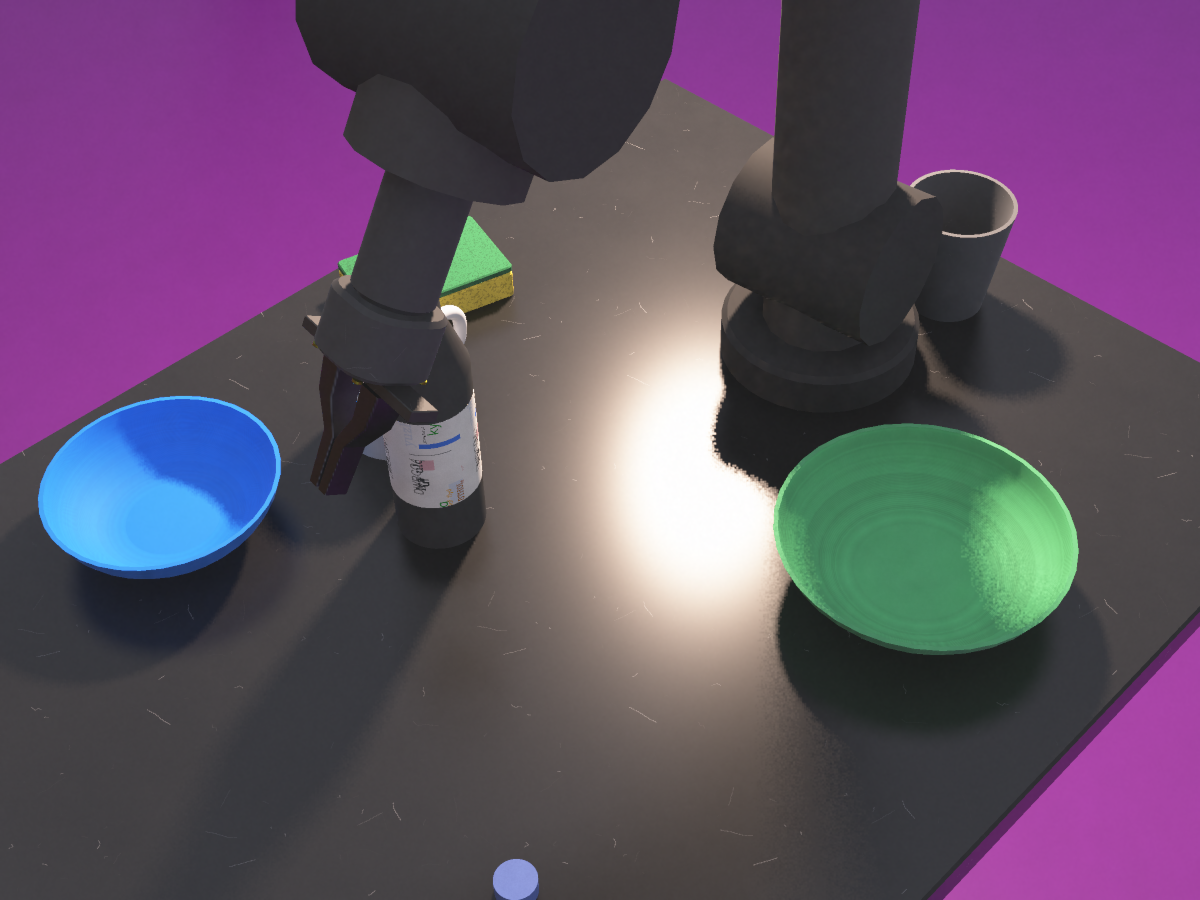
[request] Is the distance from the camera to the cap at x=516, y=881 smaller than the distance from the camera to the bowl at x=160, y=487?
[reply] Yep
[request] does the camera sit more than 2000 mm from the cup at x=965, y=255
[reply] Nope
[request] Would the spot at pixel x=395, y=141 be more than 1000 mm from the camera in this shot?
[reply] Nope
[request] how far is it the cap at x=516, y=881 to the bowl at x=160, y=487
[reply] Roughly 397 mm
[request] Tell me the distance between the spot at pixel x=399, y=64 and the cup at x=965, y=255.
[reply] Roughly 609 mm
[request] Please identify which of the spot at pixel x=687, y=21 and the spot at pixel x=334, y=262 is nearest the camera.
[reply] The spot at pixel x=334, y=262
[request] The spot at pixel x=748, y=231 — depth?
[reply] Roughly 1079 mm
